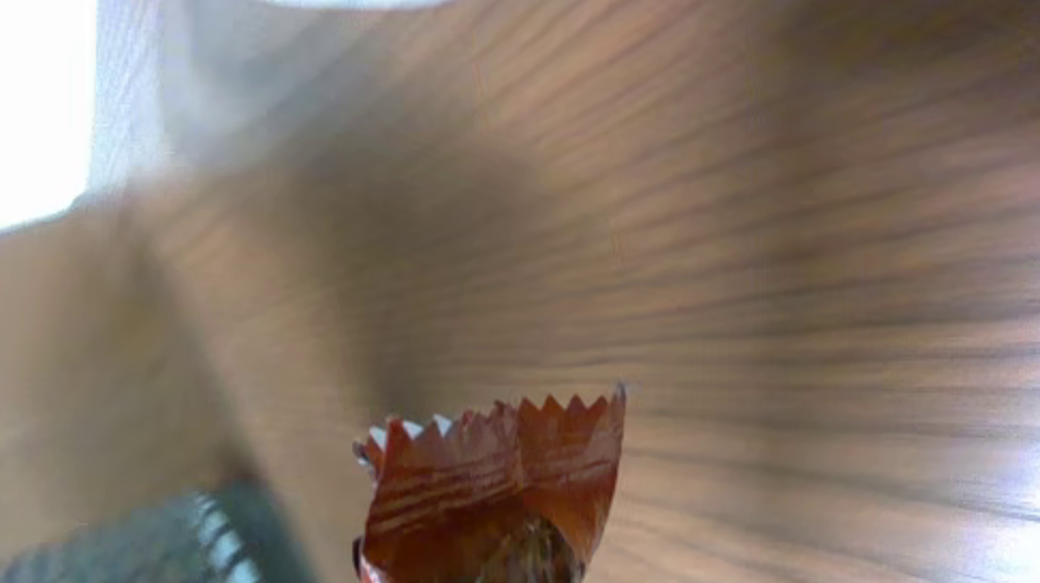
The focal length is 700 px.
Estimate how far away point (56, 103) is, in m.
0.51
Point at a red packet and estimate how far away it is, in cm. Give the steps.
Position in the image: (487, 511)
Endpoints: (362, 582), (582, 575)
Apparent size = √((582 - 362)² + (582 - 575)²) = 220 px
Physical size ≈ 2.3 cm
Depth = focal length · physical size / apparent size = 700 · 2.3 / 220 = 7.3 cm
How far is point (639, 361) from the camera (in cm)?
16.3
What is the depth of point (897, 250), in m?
0.11
